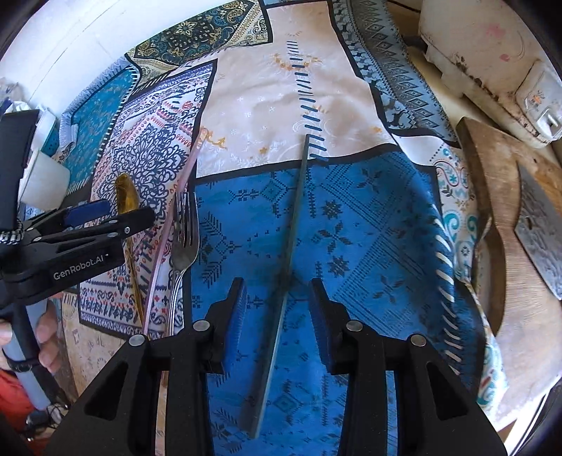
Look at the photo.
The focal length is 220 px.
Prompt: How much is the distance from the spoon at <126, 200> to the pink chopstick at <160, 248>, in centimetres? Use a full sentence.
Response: distance from the spoon at <126, 200> to the pink chopstick at <160, 248> is roughly 6 centimetres

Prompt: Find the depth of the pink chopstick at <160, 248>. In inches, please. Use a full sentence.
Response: Measured from the camera, the pink chopstick at <160, 248> is 6 inches away.

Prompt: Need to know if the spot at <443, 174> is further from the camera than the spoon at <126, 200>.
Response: No.

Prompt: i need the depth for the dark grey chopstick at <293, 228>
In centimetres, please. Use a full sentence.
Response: From the viewpoint of this photo, the dark grey chopstick at <293, 228> is 14 centimetres away.

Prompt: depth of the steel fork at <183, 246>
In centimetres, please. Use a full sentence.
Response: Seen from the camera, the steel fork at <183, 246> lies at a depth of 15 centimetres.

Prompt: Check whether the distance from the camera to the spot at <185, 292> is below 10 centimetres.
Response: No.

